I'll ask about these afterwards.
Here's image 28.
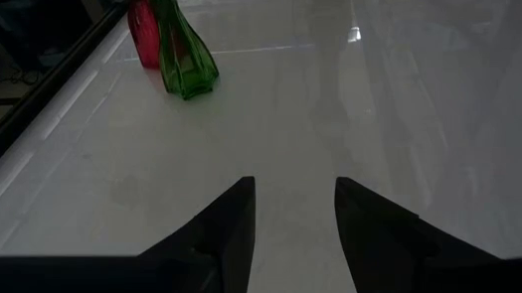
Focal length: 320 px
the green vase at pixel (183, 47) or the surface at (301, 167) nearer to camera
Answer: surface at (301, 167)
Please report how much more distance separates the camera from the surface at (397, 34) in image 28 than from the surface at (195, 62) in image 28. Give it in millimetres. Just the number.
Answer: 60
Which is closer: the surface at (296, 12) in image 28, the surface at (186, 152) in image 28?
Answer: surface at (186, 152) in image 28
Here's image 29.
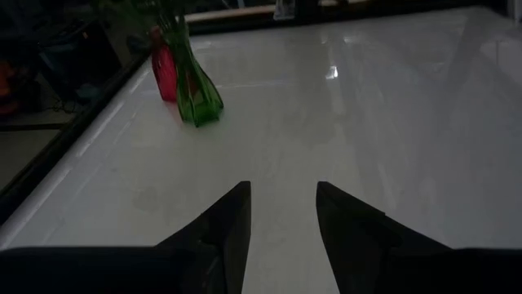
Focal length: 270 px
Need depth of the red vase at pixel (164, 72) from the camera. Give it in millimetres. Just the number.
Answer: 394
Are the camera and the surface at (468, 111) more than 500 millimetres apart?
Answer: no
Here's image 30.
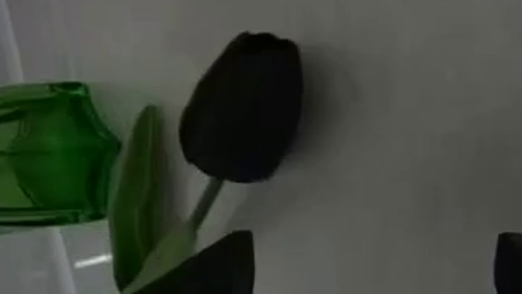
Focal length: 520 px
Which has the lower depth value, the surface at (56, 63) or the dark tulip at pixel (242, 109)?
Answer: dark tulip at pixel (242, 109)
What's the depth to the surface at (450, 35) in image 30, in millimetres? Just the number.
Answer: 147
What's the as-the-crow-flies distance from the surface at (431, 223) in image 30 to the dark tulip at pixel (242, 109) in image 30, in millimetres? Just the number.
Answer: 68
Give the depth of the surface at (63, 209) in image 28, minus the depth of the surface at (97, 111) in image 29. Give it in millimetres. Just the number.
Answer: -154
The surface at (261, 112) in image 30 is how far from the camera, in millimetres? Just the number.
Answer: 151
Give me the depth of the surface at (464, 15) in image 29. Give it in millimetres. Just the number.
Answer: 536
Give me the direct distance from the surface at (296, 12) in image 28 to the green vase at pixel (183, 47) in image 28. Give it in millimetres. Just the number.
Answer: 227
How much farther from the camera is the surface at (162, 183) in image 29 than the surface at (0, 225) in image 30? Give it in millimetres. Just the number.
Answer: 109
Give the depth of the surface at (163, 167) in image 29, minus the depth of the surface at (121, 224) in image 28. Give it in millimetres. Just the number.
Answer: 60
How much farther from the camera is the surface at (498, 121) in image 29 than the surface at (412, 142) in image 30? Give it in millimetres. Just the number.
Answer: 157
